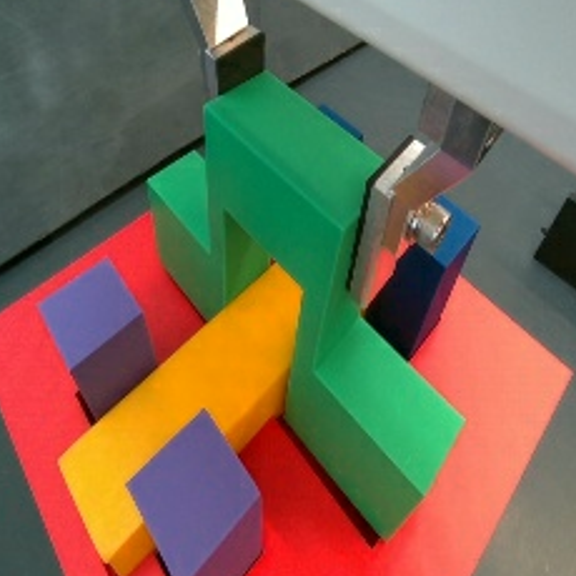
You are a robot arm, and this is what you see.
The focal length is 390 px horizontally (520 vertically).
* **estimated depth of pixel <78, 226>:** 321 mm
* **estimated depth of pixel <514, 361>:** 213 mm
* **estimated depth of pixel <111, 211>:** 331 mm
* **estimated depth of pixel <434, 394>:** 153 mm
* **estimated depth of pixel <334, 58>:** 478 mm
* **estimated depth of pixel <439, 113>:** 96 mm
